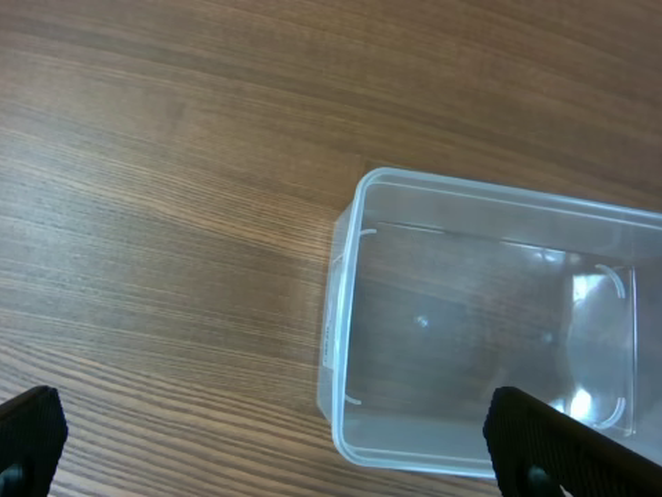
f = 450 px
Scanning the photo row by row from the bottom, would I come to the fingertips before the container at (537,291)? yes
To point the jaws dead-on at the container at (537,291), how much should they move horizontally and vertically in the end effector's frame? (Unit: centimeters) right: 23.1cm, down: 13.7cm
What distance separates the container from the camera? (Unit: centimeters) approx. 39.8cm
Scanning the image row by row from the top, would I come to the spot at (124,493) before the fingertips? no
